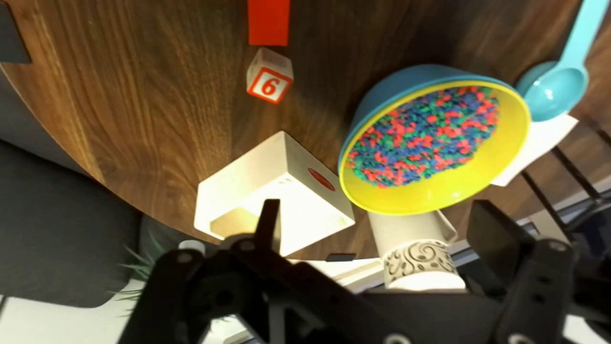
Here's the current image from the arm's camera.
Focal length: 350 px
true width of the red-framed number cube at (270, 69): 0.038 meters
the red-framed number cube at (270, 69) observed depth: 0.280 meters
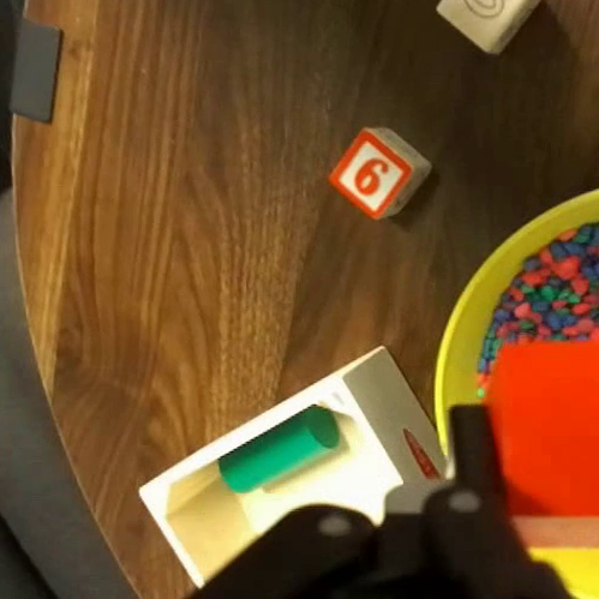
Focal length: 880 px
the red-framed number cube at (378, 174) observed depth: 0.398 meters
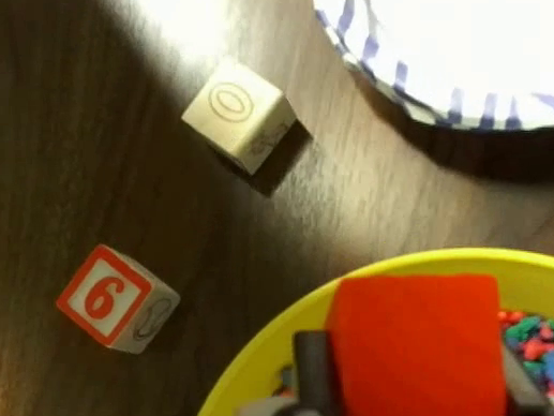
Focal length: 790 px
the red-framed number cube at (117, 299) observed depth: 0.300 meters
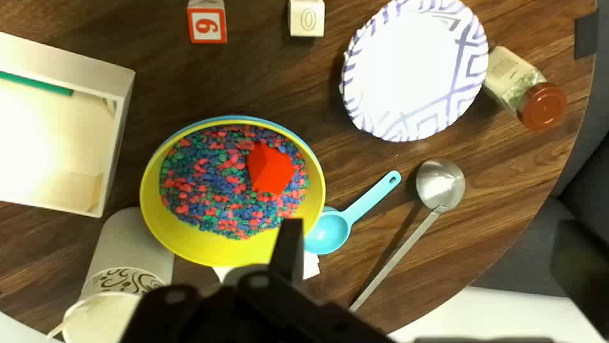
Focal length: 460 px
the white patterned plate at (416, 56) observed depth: 0.479 meters
